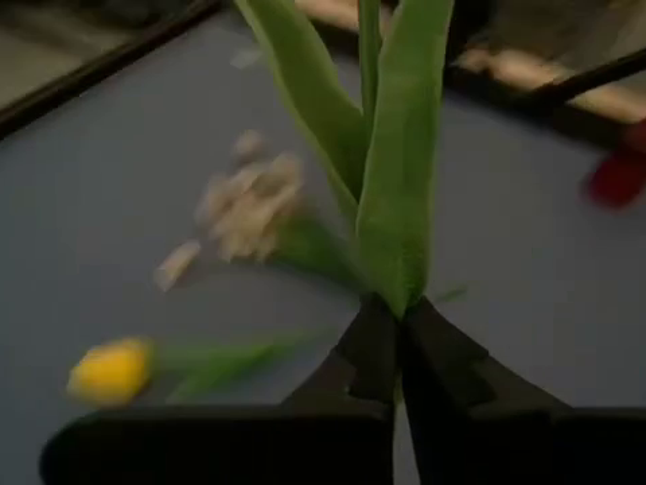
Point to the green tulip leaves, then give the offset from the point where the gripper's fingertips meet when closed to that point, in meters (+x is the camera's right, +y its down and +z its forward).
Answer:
[380,162], offset (-0.007, -0.039, -0.007)

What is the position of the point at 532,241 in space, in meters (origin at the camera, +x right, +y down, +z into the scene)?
(0.224, -0.001, 0.447)

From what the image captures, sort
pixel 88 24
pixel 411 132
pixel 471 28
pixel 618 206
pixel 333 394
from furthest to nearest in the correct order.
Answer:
pixel 88 24 → pixel 471 28 → pixel 618 206 → pixel 411 132 → pixel 333 394

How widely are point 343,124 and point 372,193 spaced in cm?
1.9

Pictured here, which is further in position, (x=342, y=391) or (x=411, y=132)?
(x=411, y=132)

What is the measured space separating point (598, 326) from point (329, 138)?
1.286 ft

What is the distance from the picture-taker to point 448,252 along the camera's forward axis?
1.411 feet

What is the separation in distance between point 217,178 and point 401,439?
313 millimetres

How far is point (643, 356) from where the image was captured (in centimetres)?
36.8

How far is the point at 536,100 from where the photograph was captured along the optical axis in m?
0.573

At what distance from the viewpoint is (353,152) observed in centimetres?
10.7

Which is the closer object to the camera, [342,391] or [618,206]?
[342,391]

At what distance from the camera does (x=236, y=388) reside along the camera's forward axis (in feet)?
1.079

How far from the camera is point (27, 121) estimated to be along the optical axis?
0.498 m

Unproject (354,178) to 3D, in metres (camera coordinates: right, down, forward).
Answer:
(0.008, -0.016, 0.108)

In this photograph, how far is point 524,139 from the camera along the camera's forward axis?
0.566 metres

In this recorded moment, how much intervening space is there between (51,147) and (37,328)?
0.220 meters

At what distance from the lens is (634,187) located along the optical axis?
46.5 cm
